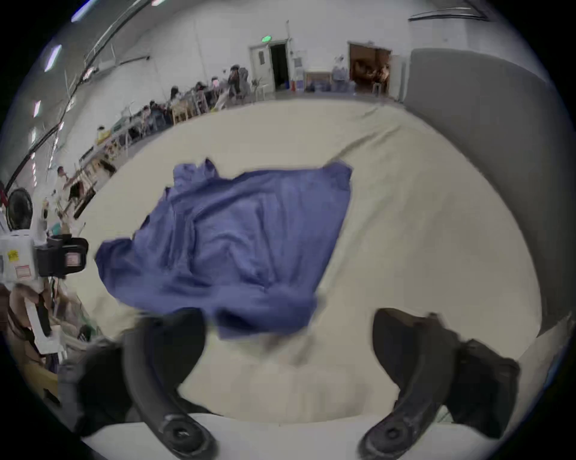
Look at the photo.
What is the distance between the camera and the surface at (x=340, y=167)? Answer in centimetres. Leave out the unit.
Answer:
37.8
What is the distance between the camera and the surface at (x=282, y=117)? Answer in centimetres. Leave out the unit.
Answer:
78.2
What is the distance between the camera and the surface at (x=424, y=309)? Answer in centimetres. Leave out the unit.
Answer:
17.4
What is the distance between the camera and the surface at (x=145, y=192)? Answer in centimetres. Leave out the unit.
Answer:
46.4
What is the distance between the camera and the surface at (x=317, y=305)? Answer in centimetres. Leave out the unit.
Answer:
20.6
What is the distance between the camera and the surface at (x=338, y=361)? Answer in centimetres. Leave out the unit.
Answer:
15.9
